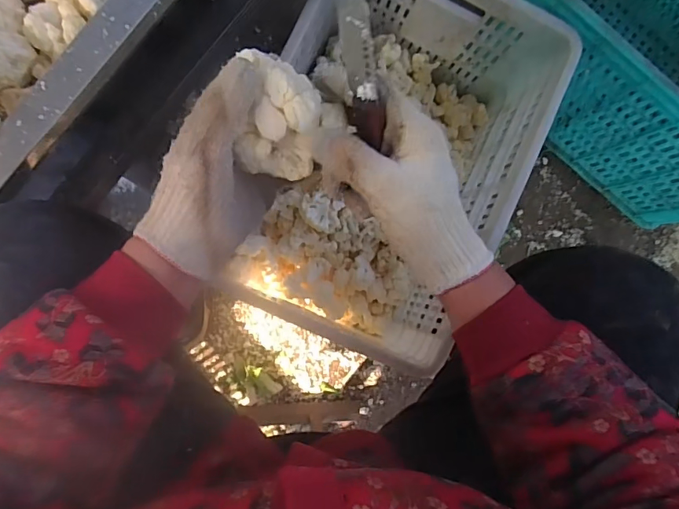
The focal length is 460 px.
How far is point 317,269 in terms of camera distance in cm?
71.6

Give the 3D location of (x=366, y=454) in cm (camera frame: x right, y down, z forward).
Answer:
(2.2, 16.8, 38.3)

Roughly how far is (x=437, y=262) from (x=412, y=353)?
371mm

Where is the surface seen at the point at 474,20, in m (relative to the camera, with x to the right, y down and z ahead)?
(0.193, -0.339, 0.689)

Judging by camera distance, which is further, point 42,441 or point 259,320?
point 259,320

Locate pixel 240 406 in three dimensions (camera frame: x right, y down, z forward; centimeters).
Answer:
(-17.6, 27.0, 79.7)

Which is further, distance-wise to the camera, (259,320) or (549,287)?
(259,320)

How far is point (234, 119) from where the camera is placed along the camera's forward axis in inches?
12.05

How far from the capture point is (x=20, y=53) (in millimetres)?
389

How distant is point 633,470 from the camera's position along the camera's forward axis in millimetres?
284

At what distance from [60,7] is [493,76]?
0.66 metres

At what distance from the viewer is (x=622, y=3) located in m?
0.93

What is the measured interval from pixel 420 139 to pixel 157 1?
25.9 cm

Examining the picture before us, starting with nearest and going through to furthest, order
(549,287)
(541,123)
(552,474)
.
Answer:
(552,474) < (549,287) < (541,123)

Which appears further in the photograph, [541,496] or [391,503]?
[541,496]

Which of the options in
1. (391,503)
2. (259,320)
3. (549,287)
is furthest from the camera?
(259,320)

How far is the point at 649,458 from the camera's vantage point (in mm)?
289

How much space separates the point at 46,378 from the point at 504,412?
299mm

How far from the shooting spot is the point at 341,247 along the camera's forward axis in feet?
2.39

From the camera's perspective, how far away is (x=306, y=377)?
83.0cm

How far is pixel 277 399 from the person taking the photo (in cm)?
81.2

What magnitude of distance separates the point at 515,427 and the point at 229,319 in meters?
0.58

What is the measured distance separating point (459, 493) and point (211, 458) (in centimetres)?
19.7
